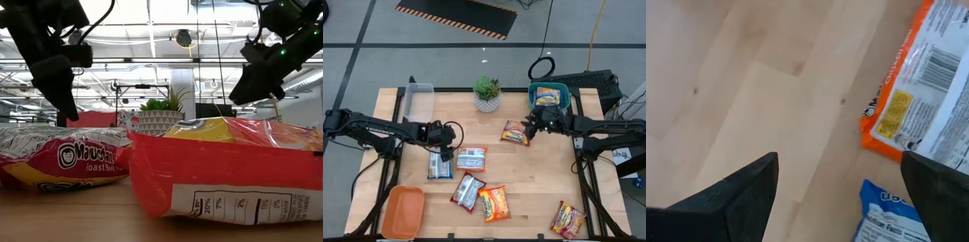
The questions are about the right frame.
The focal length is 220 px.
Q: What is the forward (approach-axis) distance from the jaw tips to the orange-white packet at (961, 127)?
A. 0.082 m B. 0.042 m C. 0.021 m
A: B
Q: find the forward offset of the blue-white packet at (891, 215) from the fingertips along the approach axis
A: 0.019 m
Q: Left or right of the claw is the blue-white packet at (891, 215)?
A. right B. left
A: A
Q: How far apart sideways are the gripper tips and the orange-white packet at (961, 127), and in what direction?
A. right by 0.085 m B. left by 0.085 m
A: A
